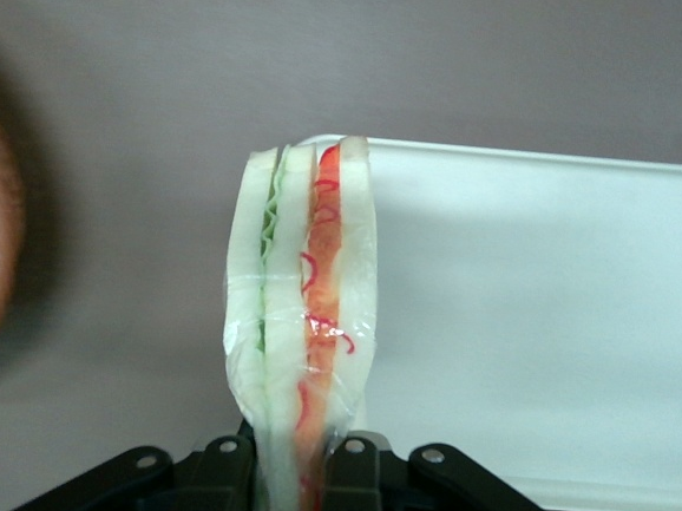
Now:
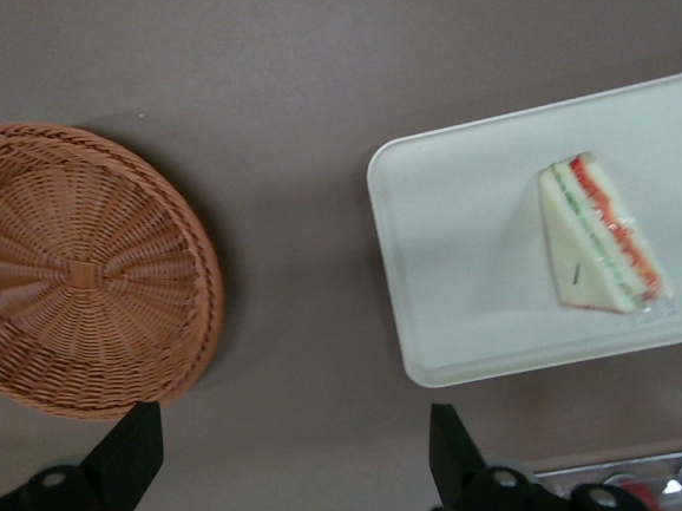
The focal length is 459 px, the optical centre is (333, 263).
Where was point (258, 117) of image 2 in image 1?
[149, 43]
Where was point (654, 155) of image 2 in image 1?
[661, 263]
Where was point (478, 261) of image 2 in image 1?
[401, 335]
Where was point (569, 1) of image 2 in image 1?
[614, 23]
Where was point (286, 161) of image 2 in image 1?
[173, 118]
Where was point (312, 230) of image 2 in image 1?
[186, 227]
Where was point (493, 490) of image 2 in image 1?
on the gripper
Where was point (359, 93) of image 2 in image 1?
[300, 55]
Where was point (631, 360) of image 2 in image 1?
out of view
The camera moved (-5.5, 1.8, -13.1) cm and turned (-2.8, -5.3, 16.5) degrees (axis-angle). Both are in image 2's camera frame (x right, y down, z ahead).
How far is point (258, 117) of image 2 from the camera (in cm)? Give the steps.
Same point in image 1: (149, 43)
Lens distortion: small
With the camera's turn undone = (149, 43) rotated by (2.8, 5.3, -16.5) degrees = (136, 79)
Parallax in x = 136 - 258 = -122 px
Pixels from centre = 136 - 333 = -197 px
Depth = (focal length × move right - pixels from centre × move ahead) / parallax = (459 × (-5.5) - (-197) × (-13.1)) / (-122) = (-2524.5 - 2580.7) / (-122) = -5105.2 / (-122) = 41.8 cm
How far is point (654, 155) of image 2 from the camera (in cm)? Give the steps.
Same point in image 1: (661, 263)
Lens distortion: small
With the camera's turn undone = (661, 263) rotated by (2.8, 5.3, -16.5) degrees = (713, 133)
Parallax in x = 713 - 654 = 59 px
Pixels from centre = 713 - 333 = 380 px
Depth = (focal length × move right - pixels from centre × move ahead) / parallax = (459 × (-5.5) - 380 × (-13.1)) / 59 = (-2524.5 - (-4978)) / 59 = 2453.5 / 59 = 41.6 cm
